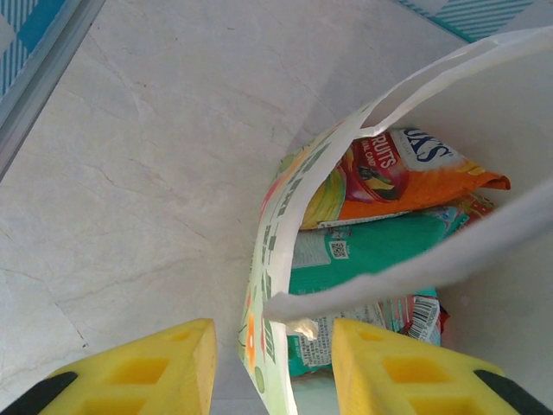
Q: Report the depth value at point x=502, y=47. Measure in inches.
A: Depth: 5.3 inches.
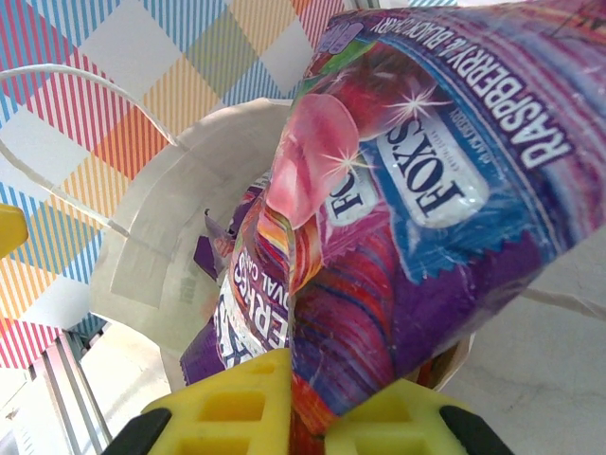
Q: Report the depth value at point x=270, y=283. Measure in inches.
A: Depth: 4.3 inches.
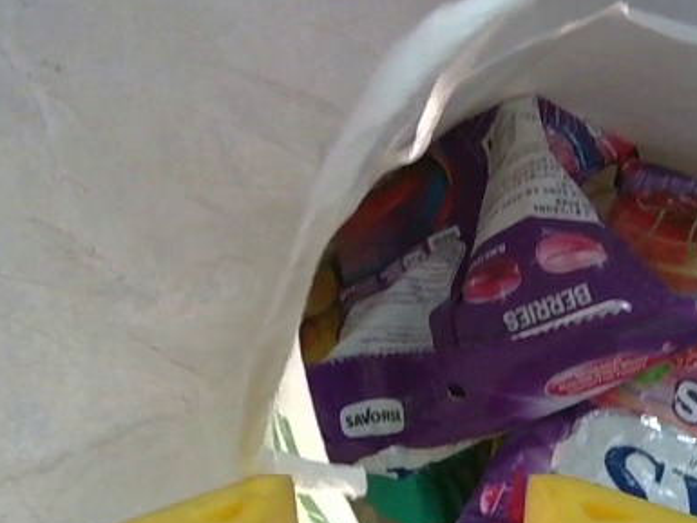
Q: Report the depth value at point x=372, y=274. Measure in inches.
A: Depth: 9.8 inches.
